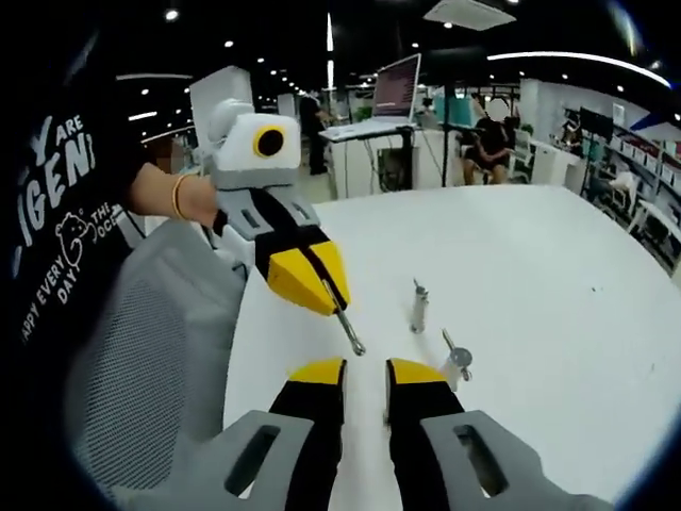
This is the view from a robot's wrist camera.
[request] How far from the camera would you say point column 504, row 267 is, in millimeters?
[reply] approximately 312 millimeters
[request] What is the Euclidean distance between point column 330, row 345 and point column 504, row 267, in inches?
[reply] approximately 11.6 inches
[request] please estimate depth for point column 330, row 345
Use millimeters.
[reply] approximately 246 millimeters
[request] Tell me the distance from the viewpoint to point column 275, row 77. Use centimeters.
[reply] approximately 351.7 centimeters
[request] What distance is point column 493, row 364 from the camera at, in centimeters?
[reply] approximately 19.4 centimeters
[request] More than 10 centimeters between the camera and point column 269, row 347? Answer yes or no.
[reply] yes
